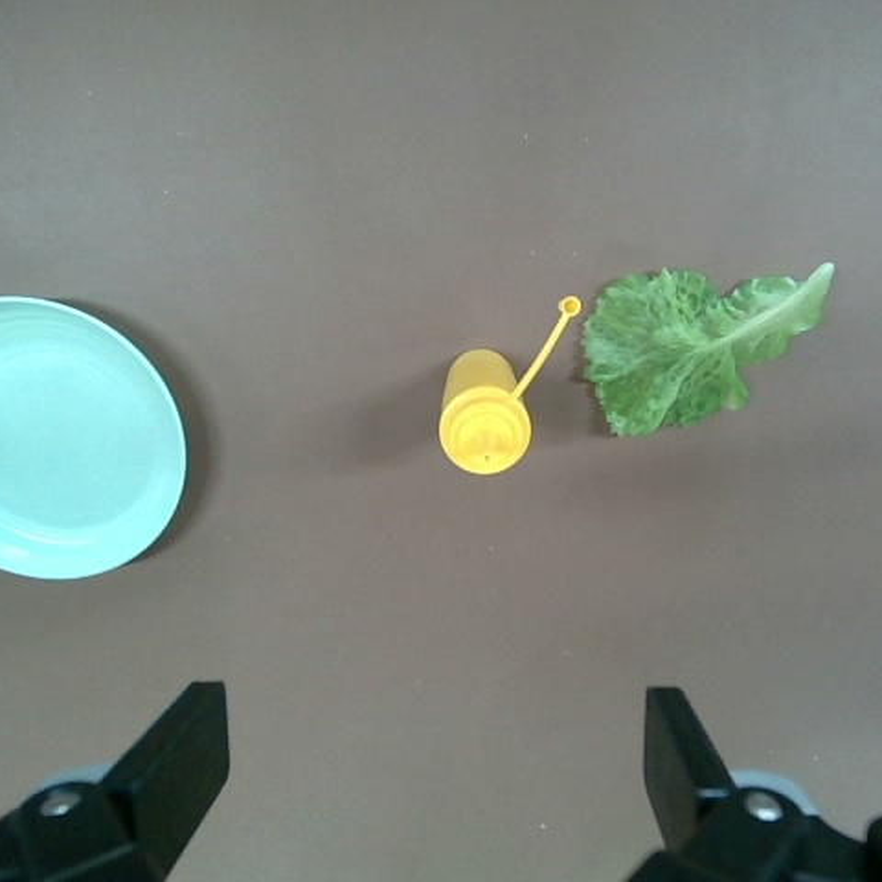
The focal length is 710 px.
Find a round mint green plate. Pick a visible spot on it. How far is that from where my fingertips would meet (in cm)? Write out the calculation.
Where the fingertips would meet: pixel (442, 702), depth ≈ 16.4 cm
Round mint green plate: pixel (41, 449), depth ≈ 49.9 cm
Ahead = object depth − fingertip depth = 49.9 − 16.4 = 33.5 cm
Right of the fingertips ≈ -30.7 cm
Down from the fingertips ≈ -5.6 cm
Distance = √(ahead² + right² + down²) = √(33.5² + (-30.7)² + (-5.6)²) = 45.8 cm
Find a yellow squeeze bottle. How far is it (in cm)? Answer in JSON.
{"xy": [482, 412], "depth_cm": 35.9}
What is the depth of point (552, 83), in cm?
45.4
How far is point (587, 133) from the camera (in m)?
0.463
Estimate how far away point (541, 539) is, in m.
0.540
